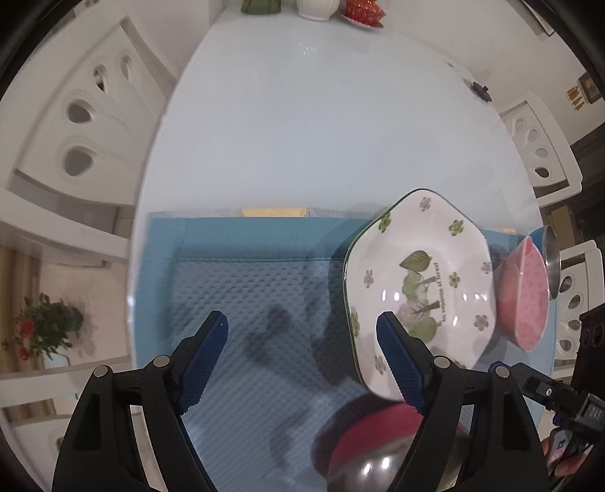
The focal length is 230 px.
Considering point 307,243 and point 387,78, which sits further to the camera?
point 387,78

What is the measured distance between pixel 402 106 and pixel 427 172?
4.36 inches

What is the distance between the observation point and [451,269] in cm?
18.7

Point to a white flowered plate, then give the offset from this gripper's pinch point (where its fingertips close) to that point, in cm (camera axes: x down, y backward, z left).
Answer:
[419, 288], offset (-0.6, -5.0, -10.3)

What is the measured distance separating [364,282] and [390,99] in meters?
0.259

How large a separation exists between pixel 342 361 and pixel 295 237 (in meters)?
0.102

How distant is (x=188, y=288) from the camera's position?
0.155m

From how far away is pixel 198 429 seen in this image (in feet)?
0.430

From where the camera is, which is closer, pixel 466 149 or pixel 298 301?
pixel 298 301

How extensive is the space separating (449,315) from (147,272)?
0.260 metres

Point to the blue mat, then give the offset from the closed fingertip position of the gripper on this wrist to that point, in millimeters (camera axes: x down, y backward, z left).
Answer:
(246,303), offset (0, -29, 38)

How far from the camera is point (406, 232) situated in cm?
17.6

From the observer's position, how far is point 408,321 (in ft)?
0.567

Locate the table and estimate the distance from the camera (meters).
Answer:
(321, 125), 0.213 meters

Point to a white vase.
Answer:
[317,8]

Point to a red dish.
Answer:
(363, 11)

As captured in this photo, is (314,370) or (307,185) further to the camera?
(307,185)

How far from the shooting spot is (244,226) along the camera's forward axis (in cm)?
17.1

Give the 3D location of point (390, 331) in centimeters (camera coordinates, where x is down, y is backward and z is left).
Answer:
(3.3, -9.1, -3.8)

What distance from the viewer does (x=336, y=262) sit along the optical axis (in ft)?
0.578

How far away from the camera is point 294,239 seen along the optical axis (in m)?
0.175

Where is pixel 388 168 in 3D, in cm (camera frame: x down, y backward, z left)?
(-8.9, -21.6, -9.1)
